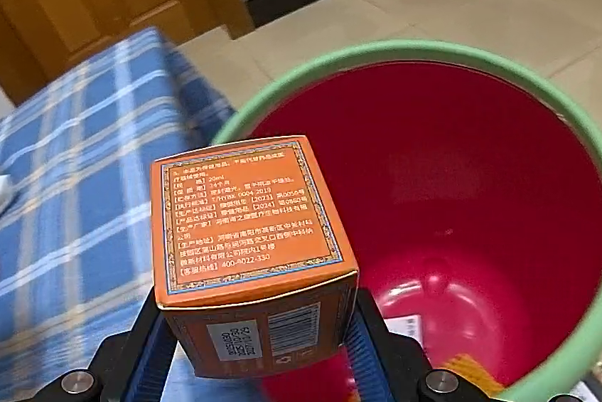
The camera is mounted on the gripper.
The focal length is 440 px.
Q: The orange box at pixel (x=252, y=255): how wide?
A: Approximately 4.3 centimetres.
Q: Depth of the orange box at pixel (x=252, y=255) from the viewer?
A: The depth is 9.3 centimetres.
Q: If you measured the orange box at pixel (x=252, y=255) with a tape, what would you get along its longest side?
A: Estimated 6.3 centimetres.
